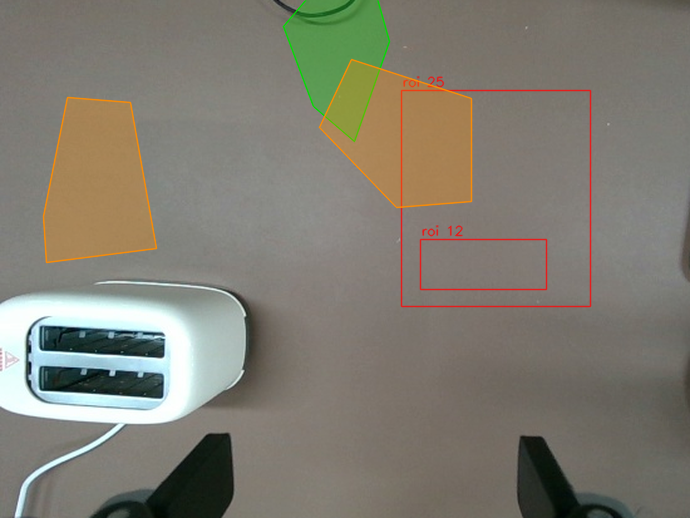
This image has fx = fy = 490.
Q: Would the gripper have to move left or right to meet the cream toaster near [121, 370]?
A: left
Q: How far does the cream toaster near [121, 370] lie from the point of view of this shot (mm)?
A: 491
